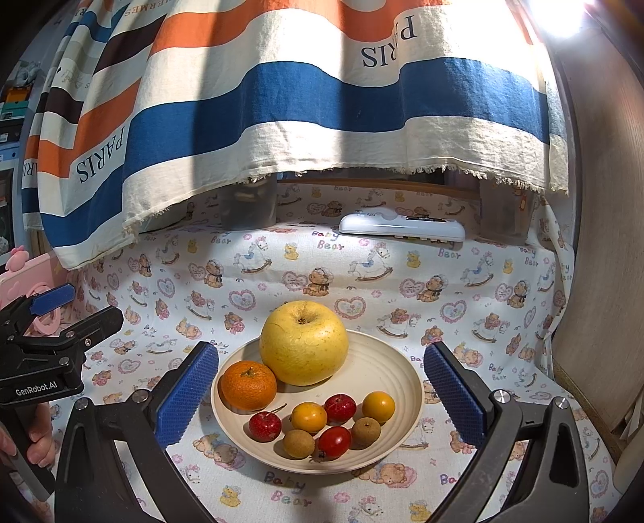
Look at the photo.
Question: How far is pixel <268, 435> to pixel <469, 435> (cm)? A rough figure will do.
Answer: about 16 centimeters

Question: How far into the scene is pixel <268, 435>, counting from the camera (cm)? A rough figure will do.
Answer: about 16 centimeters

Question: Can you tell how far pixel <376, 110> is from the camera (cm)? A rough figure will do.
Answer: about 25 centimeters

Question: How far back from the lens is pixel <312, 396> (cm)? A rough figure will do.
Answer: about 22 centimeters

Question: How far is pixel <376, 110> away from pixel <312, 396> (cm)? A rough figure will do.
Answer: about 33 centimeters

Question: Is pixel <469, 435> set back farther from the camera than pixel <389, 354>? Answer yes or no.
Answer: no

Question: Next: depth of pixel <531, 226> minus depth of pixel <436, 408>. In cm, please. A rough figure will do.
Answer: about 7 centimeters

